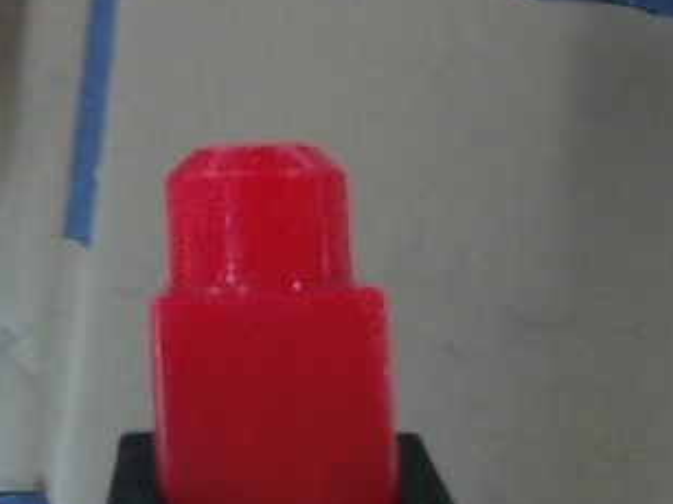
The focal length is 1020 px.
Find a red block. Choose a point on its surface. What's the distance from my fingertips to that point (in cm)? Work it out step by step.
Where the fingertips would meet: pixel (270, 496), depth ~ 16.0 cm
Red block: pixel (270, 415), depth ~ 13.9 cm
Ahead = object depth - fingertip depth = 13.9 - 16.0 = -2.1 cm
Right of the fingertips ~ -0.1 cm
Down from the fingertips ~ -1.9 cm
Distance = sqrt(ahead**2 + right**2 + down**2) = sqrt((-2.1)**2 + (-0.1)**2 + (-1.9)**2) = 2.8 cm
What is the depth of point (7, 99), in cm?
34.5
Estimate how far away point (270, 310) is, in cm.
14.2
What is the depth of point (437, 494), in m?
0.14
